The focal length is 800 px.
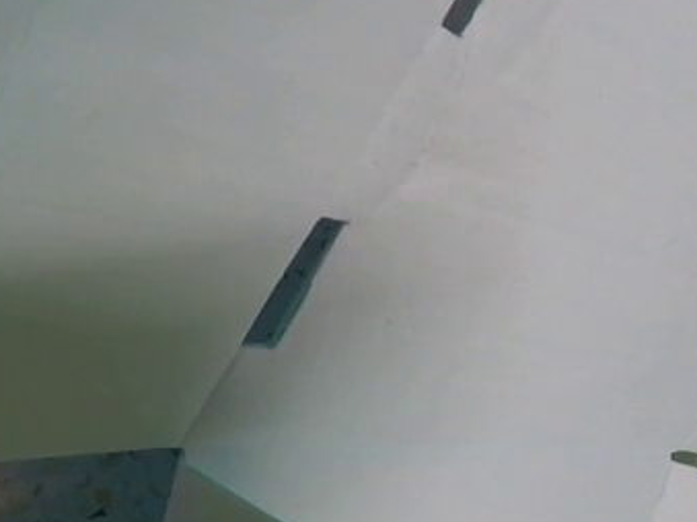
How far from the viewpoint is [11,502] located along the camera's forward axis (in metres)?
0.148

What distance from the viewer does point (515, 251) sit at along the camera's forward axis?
0.133 metres

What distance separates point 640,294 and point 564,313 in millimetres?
20

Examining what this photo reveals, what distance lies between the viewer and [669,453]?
20.7 centimetres

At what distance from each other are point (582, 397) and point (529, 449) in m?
0.016

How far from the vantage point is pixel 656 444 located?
200 millimetres

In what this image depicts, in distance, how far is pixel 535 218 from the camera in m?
0.130

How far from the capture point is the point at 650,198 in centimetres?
14.1

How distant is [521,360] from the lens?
0.493 ft

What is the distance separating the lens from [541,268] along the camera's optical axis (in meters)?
0.138

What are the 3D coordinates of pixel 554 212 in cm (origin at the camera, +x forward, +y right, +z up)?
(13.2, 3.4, 0.8)

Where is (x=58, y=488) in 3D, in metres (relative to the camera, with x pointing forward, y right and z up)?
(0.153, -0.056, -0.044)

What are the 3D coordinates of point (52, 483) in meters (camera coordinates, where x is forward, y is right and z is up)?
(0.153, -0.057, -0.043)

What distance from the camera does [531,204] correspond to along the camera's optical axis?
0.420 feet

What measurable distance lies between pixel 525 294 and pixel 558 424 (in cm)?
4.4

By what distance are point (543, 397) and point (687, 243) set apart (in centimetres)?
4.1
